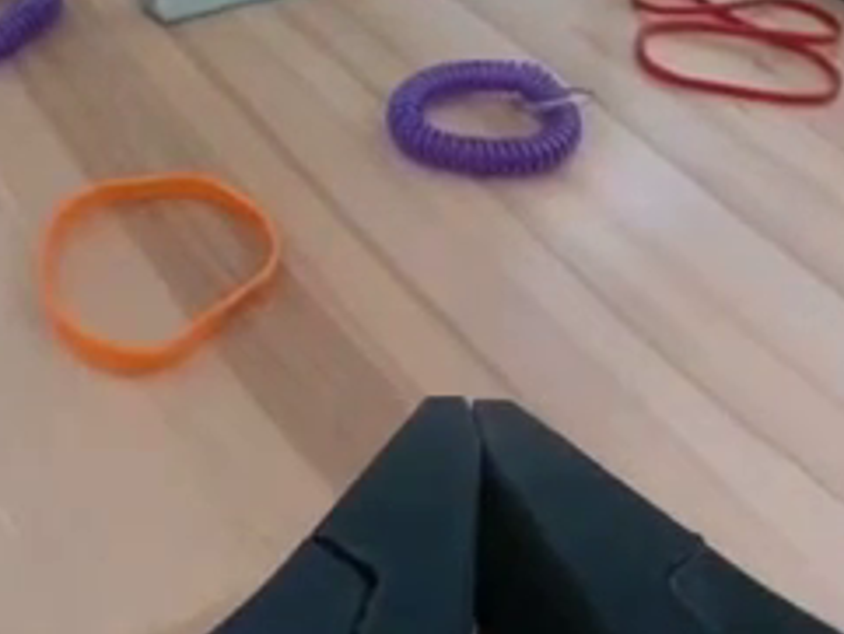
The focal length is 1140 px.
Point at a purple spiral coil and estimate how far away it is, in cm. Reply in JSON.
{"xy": [478, 155], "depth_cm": 30.2}
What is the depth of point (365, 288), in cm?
26.7
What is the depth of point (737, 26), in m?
0.377
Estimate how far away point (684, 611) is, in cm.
6.5
